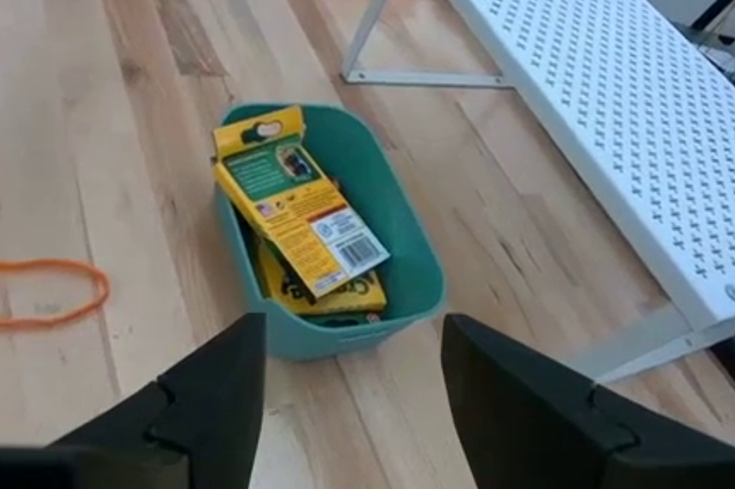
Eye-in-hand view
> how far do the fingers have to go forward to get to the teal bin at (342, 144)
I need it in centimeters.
27.4
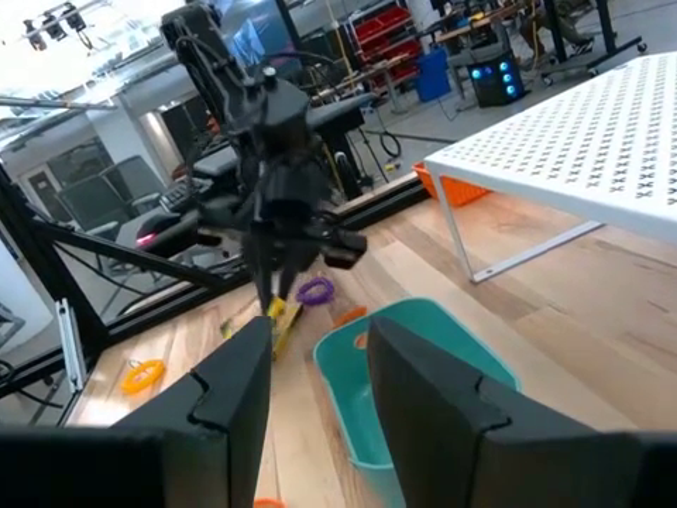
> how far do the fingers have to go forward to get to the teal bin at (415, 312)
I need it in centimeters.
22.6
